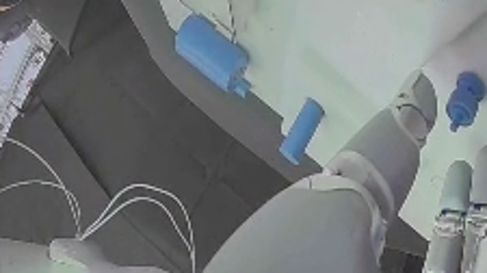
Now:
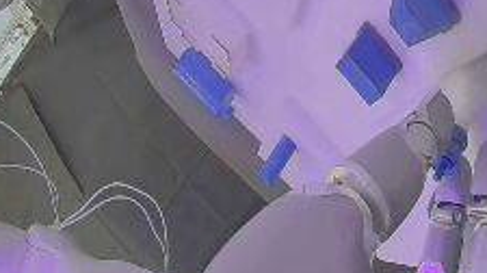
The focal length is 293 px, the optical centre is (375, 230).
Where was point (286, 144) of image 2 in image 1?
[312, 110]
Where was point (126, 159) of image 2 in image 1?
[151, 160]
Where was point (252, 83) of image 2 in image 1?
[264, 40]
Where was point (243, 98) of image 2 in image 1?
[257, 65]
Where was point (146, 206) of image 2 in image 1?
[168, 206]
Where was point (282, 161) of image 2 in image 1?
[308, 132]
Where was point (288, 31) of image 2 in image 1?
out of view
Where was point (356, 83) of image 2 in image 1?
out of view
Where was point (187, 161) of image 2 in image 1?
[213, 155]
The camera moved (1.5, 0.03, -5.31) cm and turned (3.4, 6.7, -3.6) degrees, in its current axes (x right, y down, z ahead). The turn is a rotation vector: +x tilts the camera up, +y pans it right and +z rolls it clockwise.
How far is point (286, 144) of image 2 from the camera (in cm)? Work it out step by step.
Match in image 1: (312, 110)
Lens distortion: too large to triangulate
Depth ≈ 24.8 cm
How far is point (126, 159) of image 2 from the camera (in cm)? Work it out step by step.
Match in image 1: (151, 160)
Lens distortion: too large to triangulate
Depth ≈ 93.2 cm
